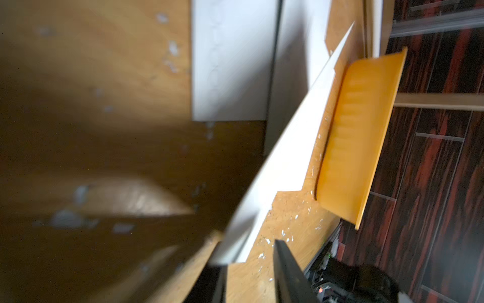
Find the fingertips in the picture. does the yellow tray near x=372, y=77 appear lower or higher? Higher.
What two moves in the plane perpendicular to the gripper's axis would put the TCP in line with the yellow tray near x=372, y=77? Right 16.4 cm; up 7.1 cm.
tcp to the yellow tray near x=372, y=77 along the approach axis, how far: 18.0 cm.
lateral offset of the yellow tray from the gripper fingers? Right 16.4 cm.
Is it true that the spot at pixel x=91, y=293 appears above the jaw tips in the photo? No.
